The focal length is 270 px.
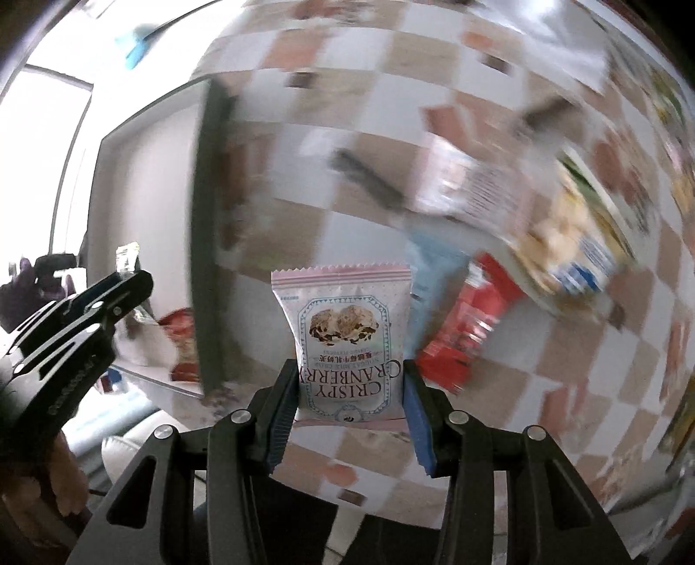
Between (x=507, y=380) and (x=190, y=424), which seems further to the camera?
(x=190, y=424)

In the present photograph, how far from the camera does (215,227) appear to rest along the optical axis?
8.41 inches

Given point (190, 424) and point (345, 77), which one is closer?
point (345, 77)

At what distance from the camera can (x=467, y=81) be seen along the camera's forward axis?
0.152 m

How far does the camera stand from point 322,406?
0.101 metres

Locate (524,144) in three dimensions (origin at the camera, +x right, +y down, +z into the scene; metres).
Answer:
(0.139, -0.116, 0.150)

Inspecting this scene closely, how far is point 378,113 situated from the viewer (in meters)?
0.174

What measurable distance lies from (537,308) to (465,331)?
0.064 metres

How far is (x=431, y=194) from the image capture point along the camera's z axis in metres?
0.167

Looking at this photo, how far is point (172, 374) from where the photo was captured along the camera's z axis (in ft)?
0.665

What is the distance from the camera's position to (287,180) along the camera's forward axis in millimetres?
196

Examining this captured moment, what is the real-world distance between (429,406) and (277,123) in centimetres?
23.3

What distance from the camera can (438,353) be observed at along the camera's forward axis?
174 mm

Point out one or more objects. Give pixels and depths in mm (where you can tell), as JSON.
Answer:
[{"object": "larger bag", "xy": [577, 243]}, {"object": "blue packet", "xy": [423, 278], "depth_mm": 173}, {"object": "pink cranberry packet", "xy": [347, 339], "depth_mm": 101}]

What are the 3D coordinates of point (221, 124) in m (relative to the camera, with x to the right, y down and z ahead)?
(-0.119, -0.161, 0.198)

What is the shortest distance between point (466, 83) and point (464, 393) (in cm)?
25.1

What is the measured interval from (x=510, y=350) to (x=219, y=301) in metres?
0.244
